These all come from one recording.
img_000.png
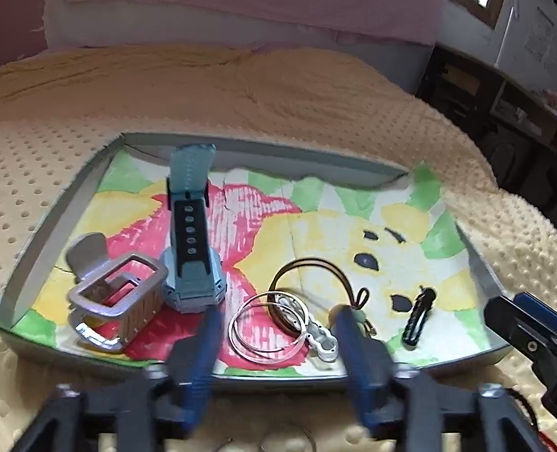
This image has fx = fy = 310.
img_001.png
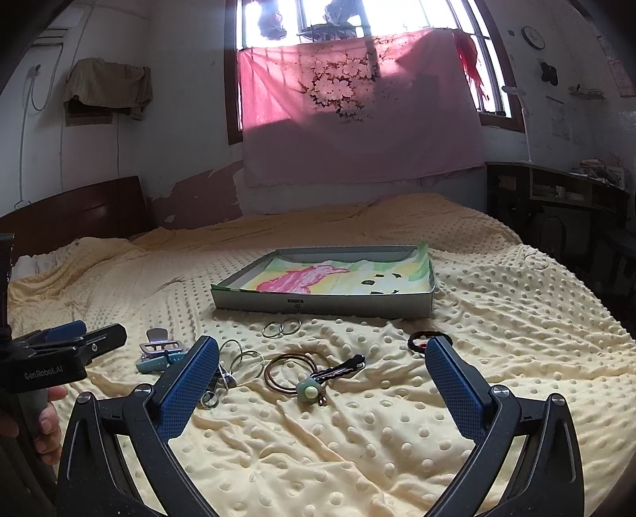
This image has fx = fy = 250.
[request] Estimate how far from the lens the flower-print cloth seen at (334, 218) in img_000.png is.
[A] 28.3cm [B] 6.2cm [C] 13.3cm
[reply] A
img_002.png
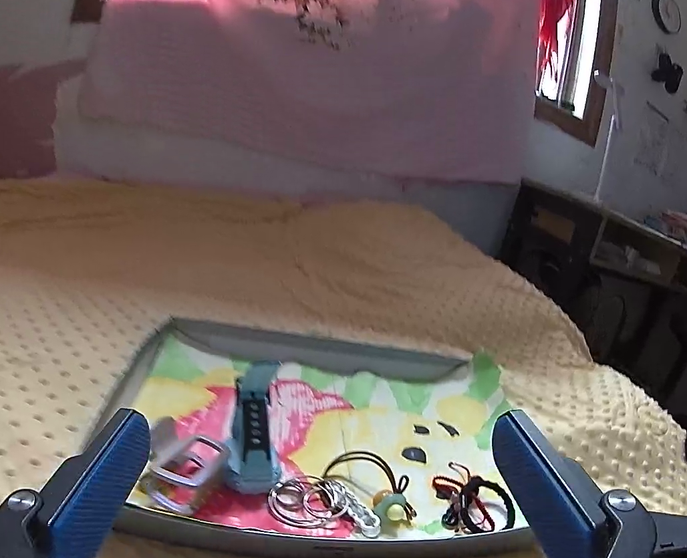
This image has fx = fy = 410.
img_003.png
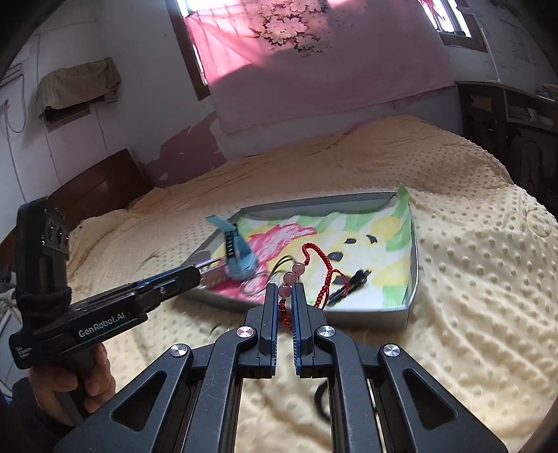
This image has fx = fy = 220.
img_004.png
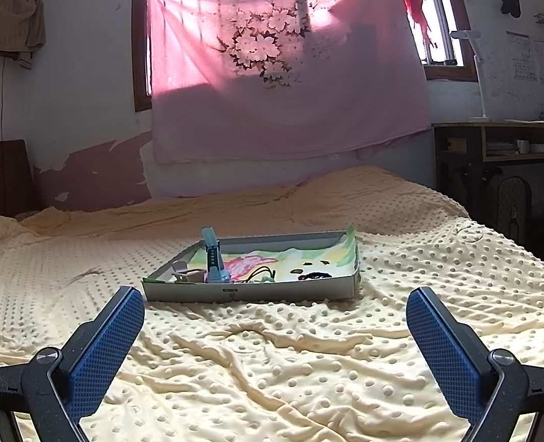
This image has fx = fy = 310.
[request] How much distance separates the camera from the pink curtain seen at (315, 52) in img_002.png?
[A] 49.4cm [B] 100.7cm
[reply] B
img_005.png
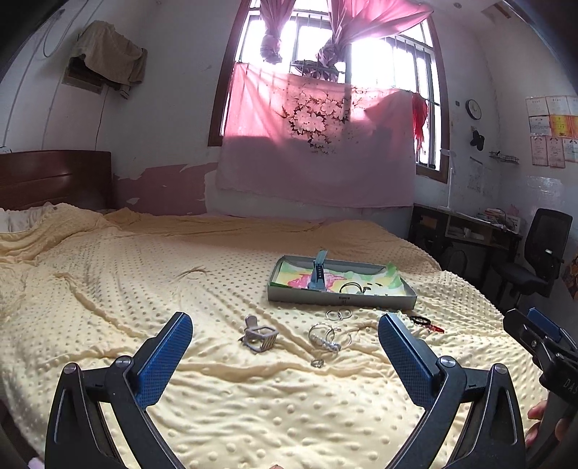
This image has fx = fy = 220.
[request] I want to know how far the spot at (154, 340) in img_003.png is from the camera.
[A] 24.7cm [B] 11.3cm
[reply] A
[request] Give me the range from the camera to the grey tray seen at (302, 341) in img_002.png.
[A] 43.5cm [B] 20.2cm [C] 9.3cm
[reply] A
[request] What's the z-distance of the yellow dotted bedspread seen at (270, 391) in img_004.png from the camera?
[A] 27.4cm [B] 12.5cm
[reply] A
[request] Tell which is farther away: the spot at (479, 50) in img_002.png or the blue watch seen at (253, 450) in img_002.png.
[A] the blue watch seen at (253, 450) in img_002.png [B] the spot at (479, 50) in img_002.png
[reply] B
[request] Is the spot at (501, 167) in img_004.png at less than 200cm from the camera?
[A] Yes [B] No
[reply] A
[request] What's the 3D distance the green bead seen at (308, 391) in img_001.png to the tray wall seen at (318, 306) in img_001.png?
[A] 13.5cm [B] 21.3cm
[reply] A
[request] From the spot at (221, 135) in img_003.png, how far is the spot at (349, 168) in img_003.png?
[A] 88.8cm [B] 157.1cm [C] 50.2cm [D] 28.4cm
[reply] A
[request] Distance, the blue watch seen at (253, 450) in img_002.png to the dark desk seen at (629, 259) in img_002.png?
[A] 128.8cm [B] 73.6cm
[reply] A
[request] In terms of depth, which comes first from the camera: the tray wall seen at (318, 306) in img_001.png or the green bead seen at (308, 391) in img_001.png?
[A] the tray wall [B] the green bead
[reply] B
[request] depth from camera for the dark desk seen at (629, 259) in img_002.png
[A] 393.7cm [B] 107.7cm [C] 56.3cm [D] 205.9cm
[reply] B
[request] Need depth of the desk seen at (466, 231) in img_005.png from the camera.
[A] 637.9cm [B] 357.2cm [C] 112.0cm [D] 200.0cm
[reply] C
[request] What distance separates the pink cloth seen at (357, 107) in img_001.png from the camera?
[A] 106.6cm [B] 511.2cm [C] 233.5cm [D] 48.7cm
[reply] A
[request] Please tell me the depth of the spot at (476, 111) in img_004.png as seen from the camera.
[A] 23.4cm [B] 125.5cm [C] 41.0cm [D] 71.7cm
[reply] B
